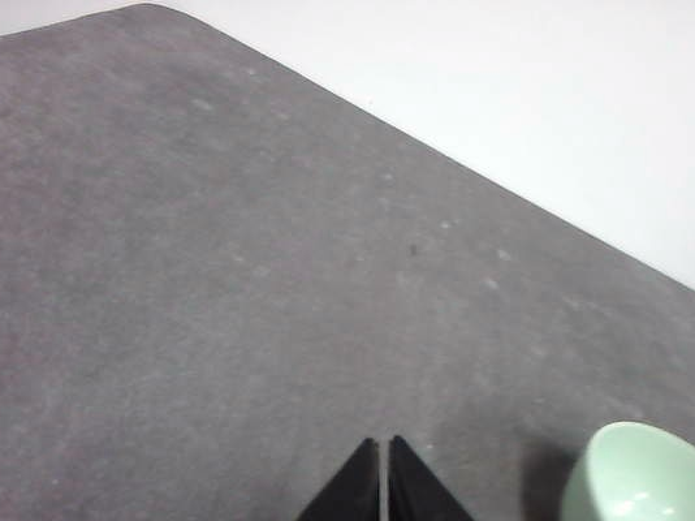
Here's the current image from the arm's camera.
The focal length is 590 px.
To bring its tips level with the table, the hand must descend 4.8 inches.
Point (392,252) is 0.0 inches above the table.
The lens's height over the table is 8.2 inches.
